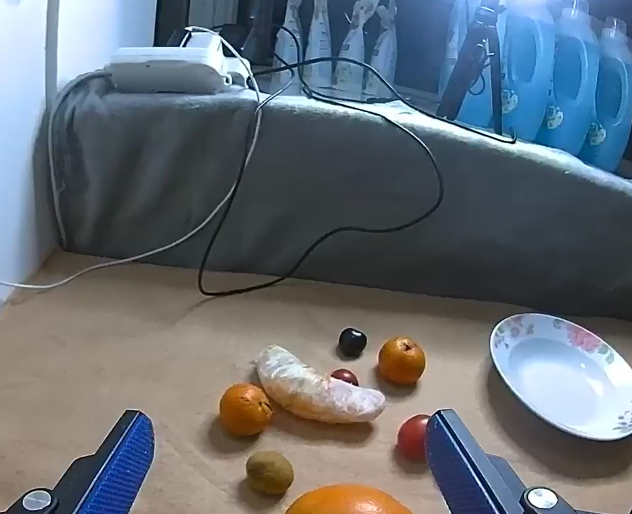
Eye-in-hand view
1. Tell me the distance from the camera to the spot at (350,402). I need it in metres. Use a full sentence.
Measured from the camera, the spot at (350,402) is 0.282 metres away.
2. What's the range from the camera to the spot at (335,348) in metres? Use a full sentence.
The distance between the lens and the spot at (335,348) is 0.366 metres.
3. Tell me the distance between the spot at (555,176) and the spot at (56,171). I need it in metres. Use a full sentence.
The Euclidean distance from the spot at (555,176) to the spot at (56,171) measures 0.548 metres.
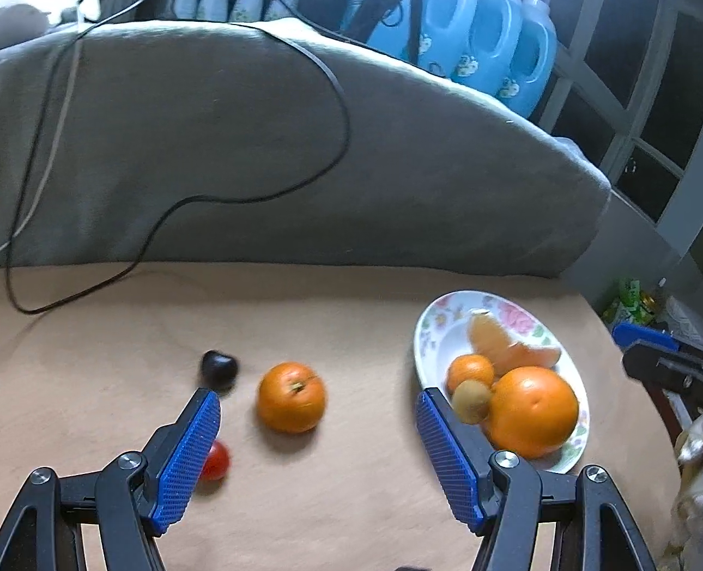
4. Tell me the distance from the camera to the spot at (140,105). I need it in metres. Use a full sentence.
Measured from the camera, the spot at (140,105) is 0.162 metres away.
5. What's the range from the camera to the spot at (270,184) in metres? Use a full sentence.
The distance between the lens and the spot at (270,184) is 0.239 metres.
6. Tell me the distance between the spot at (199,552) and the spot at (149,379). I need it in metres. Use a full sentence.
The Euclidean distance from the spot at (199,552) to the spot at (149,379) measures 0.109 metres.
